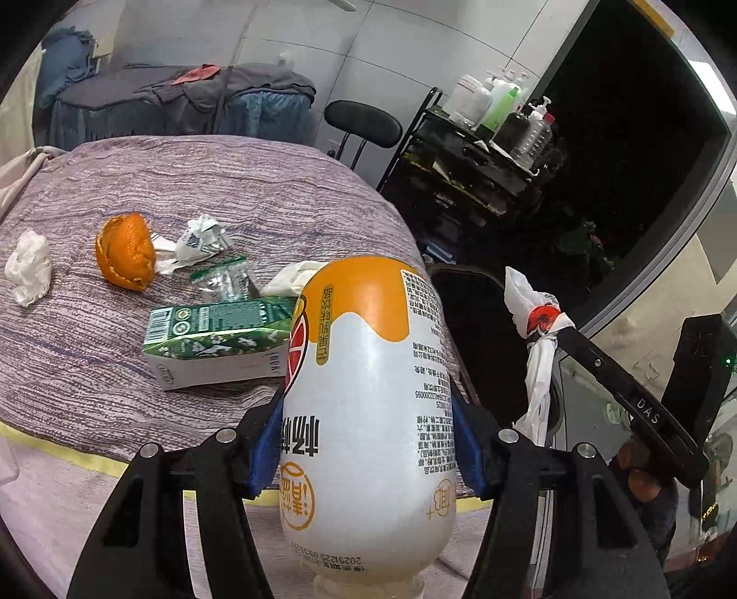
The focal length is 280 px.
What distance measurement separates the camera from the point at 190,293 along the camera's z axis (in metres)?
0.218

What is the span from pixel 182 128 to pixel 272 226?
61.1 cm

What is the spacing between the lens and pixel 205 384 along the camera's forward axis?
183 millimetres

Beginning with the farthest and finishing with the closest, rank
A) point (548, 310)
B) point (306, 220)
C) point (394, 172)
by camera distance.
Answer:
point (394, 172)
point (306, 220)
point (548, 310)

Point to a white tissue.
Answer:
(30,267)

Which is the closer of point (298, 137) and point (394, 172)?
point (394, 172)

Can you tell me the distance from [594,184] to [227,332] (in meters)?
3.365

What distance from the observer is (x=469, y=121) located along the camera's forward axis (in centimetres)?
58.9

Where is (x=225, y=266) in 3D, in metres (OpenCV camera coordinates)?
(-0.129, -0.038, 0.226)

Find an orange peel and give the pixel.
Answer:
(127, 254)

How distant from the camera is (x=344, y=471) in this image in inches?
2.55

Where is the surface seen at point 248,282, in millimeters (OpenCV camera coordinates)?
(-106, -23, 230)

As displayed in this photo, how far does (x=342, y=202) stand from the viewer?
0.304 m

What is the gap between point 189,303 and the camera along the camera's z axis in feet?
0.707

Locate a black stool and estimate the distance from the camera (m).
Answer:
(362, 122), 0.852 m

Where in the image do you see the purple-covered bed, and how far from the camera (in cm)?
[207,184], 26.0 cm

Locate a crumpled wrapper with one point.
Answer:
(203, 237)

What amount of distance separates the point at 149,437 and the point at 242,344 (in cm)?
8.7

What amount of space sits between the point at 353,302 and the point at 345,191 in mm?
277

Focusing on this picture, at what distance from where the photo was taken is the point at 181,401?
160 millimetres

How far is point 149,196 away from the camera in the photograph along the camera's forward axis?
22.0 centimetres

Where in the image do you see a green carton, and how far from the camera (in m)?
(217,341), 0.158 m

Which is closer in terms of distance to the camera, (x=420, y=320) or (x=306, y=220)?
(x=420, y=320)
